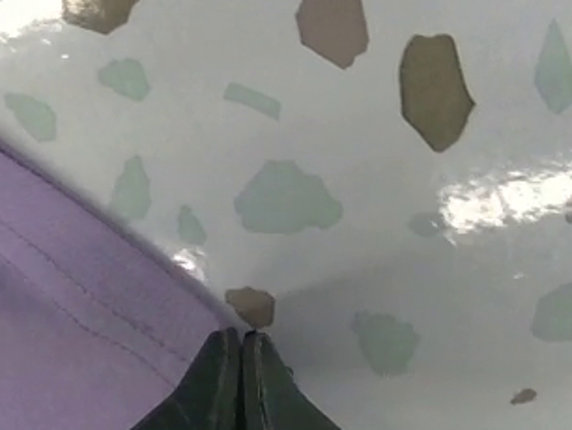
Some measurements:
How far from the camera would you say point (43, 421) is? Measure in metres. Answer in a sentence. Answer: Relative to the camera, point (43, 421) sits at a depth of 0.157 metres.
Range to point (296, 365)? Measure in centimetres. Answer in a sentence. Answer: The z-distance from the camera to point (296, 365) is 15.2 centimetres.
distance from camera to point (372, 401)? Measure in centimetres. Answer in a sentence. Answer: The z-distance from the camera to point (372, 401) is 15.3 centimetres.
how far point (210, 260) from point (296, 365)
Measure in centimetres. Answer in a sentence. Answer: The distance from point (210, 260) to point (296, 365) is 2.9 centimetres.
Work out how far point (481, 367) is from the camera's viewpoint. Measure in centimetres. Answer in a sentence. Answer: From the viewpoint of this photo, point (481, 367) is 14.8 centimetres away.
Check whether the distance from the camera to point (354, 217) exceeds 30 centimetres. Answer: No
